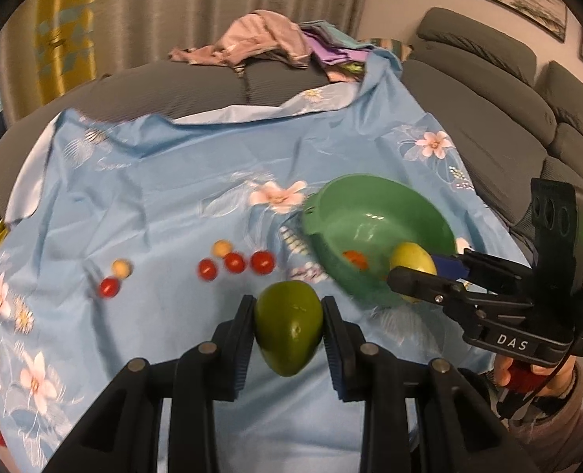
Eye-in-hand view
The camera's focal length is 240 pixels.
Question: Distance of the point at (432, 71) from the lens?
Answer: 662 millimeters

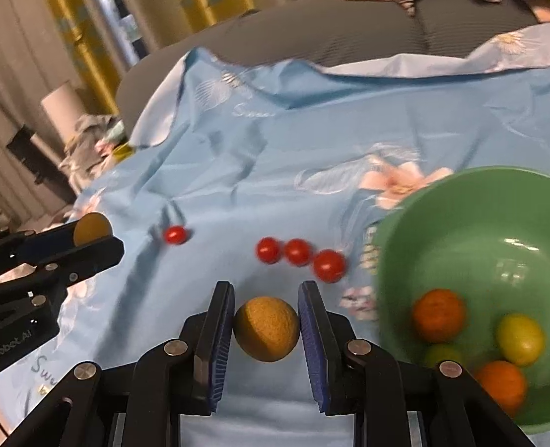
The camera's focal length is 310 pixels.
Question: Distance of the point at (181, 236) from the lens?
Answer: 392 millimeters

